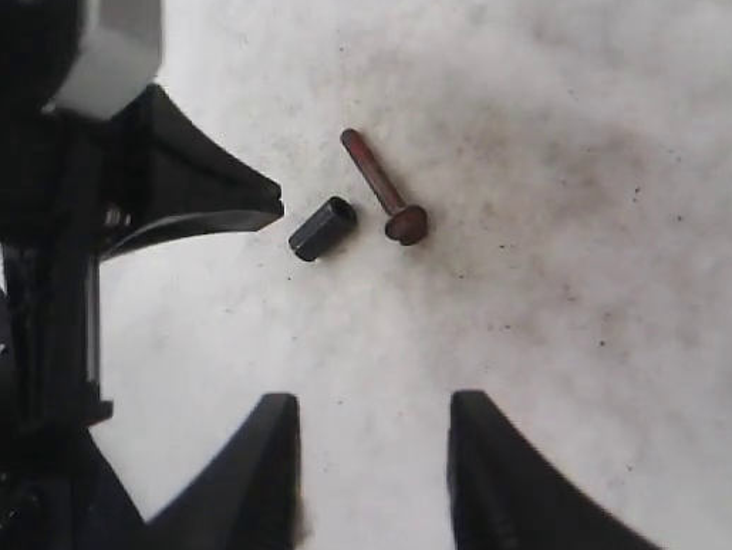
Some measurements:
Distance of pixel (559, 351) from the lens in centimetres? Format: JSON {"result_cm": 26.7}
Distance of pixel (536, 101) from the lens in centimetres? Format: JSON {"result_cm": 28.0}
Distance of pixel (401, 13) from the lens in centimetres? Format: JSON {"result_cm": 33.2}
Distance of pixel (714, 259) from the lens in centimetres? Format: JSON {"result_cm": 23.1}
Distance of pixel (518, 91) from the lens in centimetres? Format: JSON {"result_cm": 28.6}
